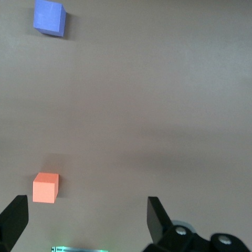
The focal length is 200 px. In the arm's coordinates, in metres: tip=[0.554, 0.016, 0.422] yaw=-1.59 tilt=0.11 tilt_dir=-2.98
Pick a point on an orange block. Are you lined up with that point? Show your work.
Orange block: pixel (45, 188)
Spot straight below the gripper: (94, 115)
Offset right in the image ≈ -0.140 m
Offset up in the image ≈ -0.195 m
Image right, in the arm's axes = (cos(yaw), sin(yaw)) = (cos(-1.59), sin(-1.59)) = (-0.019, -1.000)
Image up, in the arm's axes = (-sin(yaw), cos(yaw)) = (1.000, -0.019)
Move = offset right · image right + offset up · image up = -0.140 · (-0.019, -1.000) + (-0.195) · (1.000, -0.019) = (-0.192, 0.144) m
Goal = tip + move = (0.554, 0.016) + (-0.192, 0.144) = (0.362, 0.160) m
Distance to move = √((-0.192)² + 0.144²) = 0.240 m
Lined up (within 0.02 m)? 0.240 ≥ 0.02, so no
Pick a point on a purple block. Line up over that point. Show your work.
Purple block: pixel (49, 17)
Spot straight below the gripper: (94, 115)
Offset right in the image ≈ -0.100 m
Offset up in the image ≈ 0.238 m
Image right, in the arm's axes = (cos(yaw), sin(yaw)) = (cos(-1.59), sin(-1.59)) = (-0.019, -1.000)
Image up, in the arm's axes = (-sin(yaw), cos(yaw)) = (1.000, -0.019)
Move = offset right · image right + offset up · image up = -0.100 · (-0.019, -1.000) + 0.238 · (1.000, -0.019) = (0.240, 0.095) m
Goal = tip + move = (0.554, 0.016) + (0.240, 0.095) = (0.794, 0.111) m
Distance to move = √(0.240² + 0.095²) = 0.258 m
Lined up to begin with (within 0.02 m)? 0.258 ≥ 0.02, so no
